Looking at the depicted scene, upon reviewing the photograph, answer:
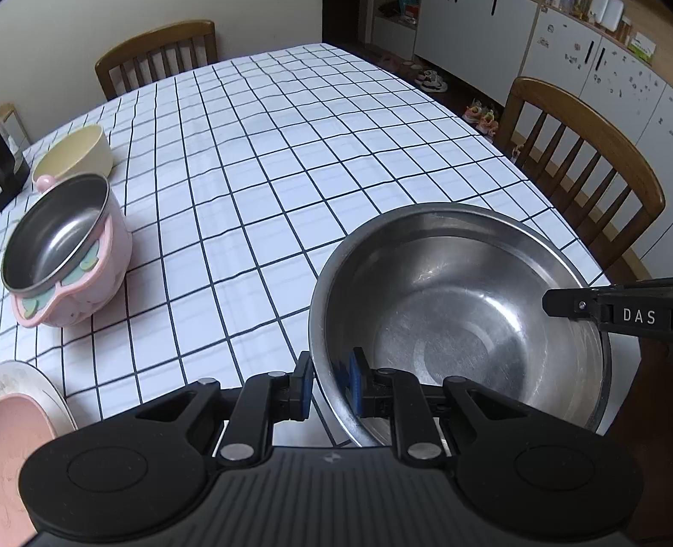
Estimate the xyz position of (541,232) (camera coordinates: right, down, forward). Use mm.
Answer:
(210, -43, 277)

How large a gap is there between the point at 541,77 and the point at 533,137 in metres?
1.244

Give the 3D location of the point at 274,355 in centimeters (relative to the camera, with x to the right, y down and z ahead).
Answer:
(-4.1, 5.4, 20.3)

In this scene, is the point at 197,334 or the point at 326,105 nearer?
the point at 197,334

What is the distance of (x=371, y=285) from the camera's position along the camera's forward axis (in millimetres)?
200

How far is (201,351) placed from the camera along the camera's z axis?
20.1 centimetres

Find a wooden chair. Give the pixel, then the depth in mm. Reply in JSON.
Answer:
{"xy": [591, 168], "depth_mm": 535}

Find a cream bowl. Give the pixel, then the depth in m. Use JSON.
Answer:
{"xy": [75, 153], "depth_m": 0.294}

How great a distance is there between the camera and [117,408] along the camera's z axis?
172mm

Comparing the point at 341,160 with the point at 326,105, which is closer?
the point at 341,160

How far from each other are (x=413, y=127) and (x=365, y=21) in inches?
116.25

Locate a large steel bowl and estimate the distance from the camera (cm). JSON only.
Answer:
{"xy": [463, 313], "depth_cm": 21.0}

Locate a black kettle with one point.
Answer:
[4,168]

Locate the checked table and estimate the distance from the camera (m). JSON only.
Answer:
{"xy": [292, 168], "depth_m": 0.309}

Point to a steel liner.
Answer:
[66,253]

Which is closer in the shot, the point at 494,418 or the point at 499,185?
the point at 494,418

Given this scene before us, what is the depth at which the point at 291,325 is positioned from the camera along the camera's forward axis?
21.6 centimetres

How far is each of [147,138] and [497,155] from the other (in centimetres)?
46.0

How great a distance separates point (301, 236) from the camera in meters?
0.260

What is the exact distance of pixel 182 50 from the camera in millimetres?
859

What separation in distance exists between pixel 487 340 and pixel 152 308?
0.248 meters

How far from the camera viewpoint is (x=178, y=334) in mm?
207

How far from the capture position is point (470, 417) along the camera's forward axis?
7.0 centimetres
